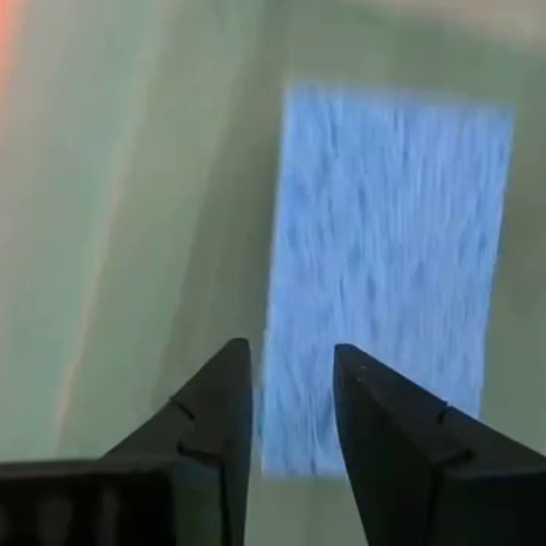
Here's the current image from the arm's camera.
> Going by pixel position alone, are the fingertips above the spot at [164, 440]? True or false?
True.
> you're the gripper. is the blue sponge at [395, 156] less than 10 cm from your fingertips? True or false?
True.
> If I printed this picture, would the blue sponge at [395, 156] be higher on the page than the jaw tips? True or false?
True.
